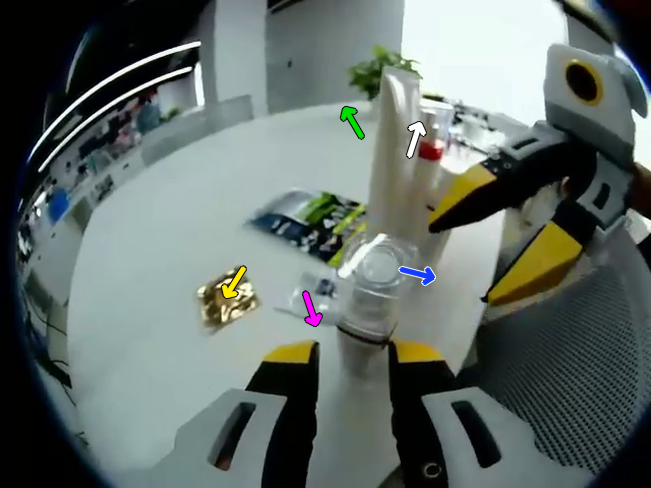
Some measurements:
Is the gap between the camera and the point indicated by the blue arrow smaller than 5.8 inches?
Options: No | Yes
No
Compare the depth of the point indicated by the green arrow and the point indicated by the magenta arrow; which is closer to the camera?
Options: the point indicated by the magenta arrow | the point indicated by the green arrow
the point indicated by the magenta arrow
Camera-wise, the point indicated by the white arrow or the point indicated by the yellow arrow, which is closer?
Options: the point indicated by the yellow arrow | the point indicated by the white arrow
the point indicated by the white arrow
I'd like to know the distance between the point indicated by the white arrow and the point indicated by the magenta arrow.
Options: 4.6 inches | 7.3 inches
7.3 inches
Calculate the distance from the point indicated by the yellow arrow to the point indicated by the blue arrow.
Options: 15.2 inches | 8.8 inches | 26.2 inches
8.8 inches
